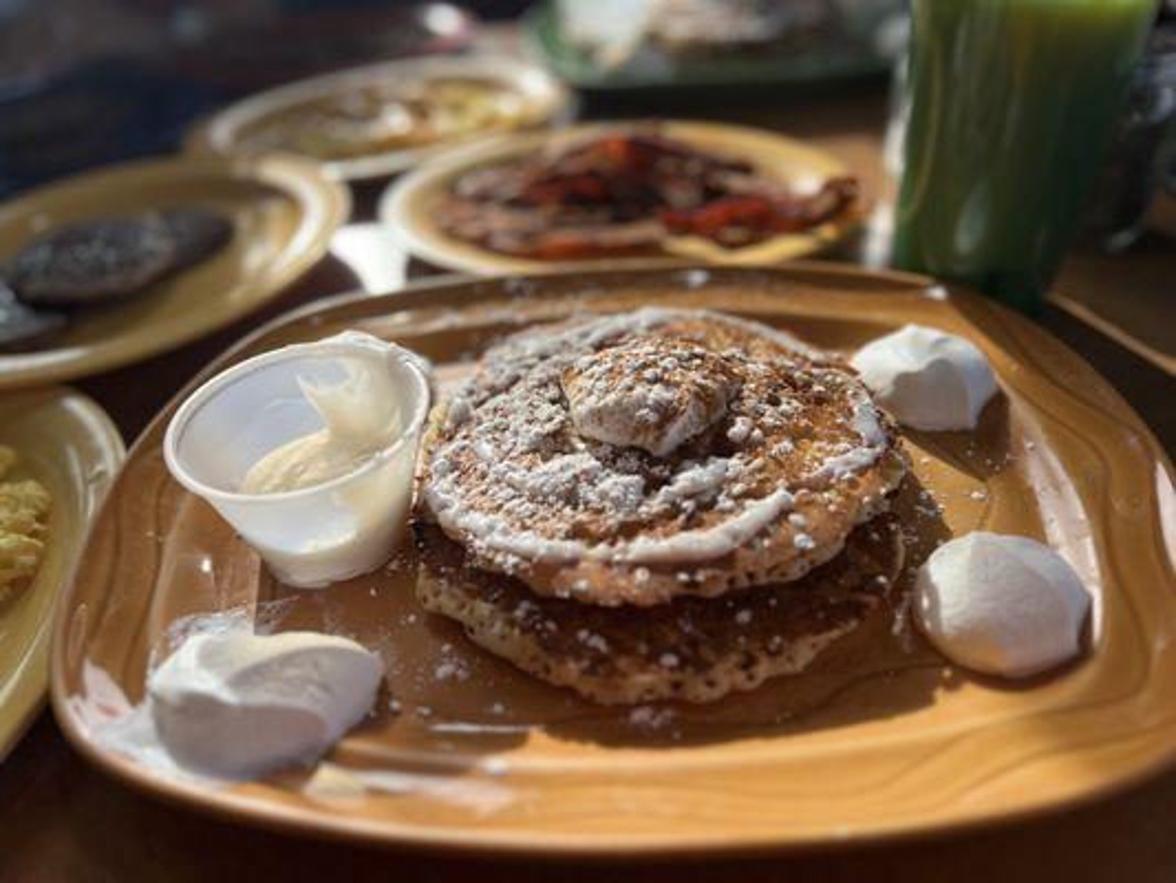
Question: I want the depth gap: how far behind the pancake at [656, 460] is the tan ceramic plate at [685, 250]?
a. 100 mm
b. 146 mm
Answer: b. 146 mm

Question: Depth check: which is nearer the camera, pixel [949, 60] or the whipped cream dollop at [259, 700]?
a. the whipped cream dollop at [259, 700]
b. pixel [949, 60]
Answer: a. the whipped cream dollop at [259, 700]

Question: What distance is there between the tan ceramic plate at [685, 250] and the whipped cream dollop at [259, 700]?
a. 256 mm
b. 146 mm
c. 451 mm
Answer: a. 256 mm

